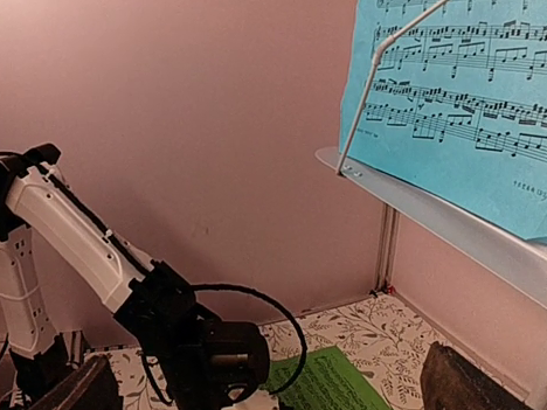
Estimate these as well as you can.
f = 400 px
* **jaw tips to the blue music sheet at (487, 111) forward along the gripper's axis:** 0.118m
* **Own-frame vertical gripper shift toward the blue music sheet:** up
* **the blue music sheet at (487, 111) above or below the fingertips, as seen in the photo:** above
